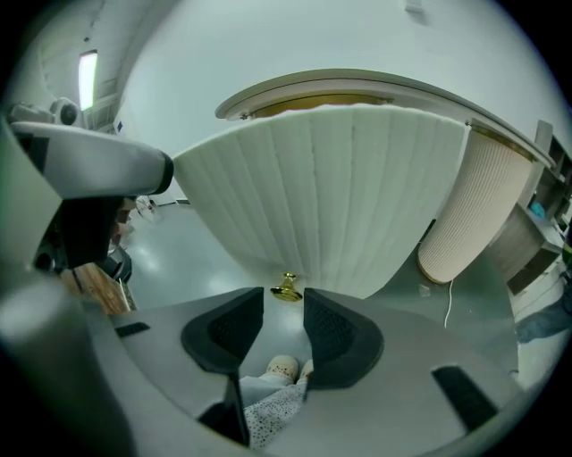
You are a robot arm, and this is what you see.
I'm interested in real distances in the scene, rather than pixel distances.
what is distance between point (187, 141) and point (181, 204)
approx. 119.7 centimeters

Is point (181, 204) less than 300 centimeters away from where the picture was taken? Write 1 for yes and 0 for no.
1

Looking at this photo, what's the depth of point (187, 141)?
approx. 103.8 centimeters

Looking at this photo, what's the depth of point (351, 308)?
approx. 6.7 centimeters

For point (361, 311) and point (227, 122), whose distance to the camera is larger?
point (227, 122)

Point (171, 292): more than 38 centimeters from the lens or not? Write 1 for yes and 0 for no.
1

